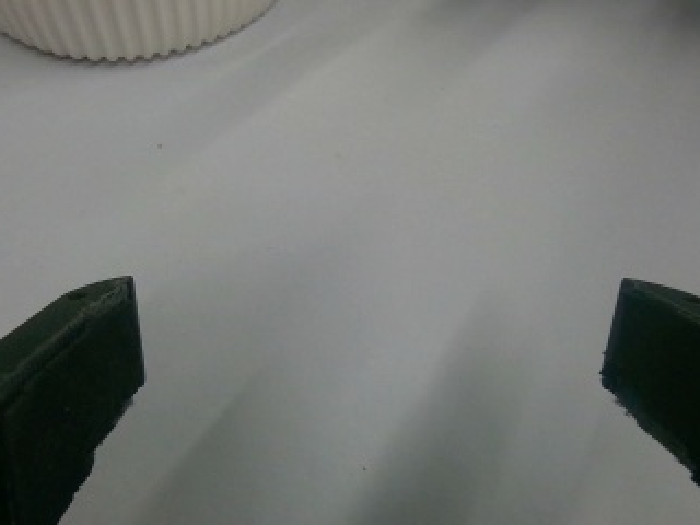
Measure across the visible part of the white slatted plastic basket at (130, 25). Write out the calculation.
Physical size ~ 9.8 cm
Edge pixels: (1, 30), (237, 30)
Apparent size = 237 - 1 = 236 px
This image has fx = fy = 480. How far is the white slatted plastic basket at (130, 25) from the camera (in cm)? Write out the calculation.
Distance from the camera = focal length * physical size / apparent size = 480 * 9.8 / 236 = 19.9 cm
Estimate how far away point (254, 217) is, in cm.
16.2
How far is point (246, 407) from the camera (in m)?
0.124
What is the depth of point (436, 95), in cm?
21.5
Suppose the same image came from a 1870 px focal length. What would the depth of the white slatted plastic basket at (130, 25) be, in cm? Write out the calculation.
Distance from the camera = focal length * physical size / apparent size = 1870 * 9.8 / 236 = 77.7 cm
